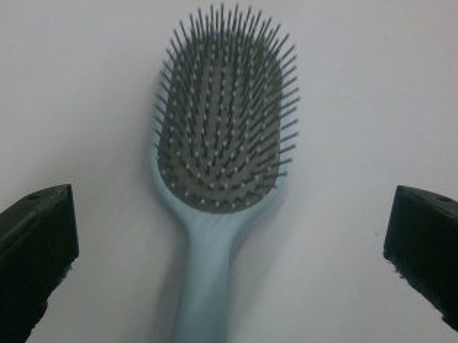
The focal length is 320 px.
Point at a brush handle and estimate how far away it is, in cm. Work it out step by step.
Location: (199, 333)
Edge pixels: (181, 290), (227, 292)
Size in pixels = √((227 − 181)² + (292 − 290)²) = 46 px
Physical size ≈ 2.1 cm
Distance from the camera = focal length × physical size / size in pixels = 320 × 2.1 / 46 = 14.6 cm
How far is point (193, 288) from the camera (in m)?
0.144
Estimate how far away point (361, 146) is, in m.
0.184
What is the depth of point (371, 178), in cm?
17.8
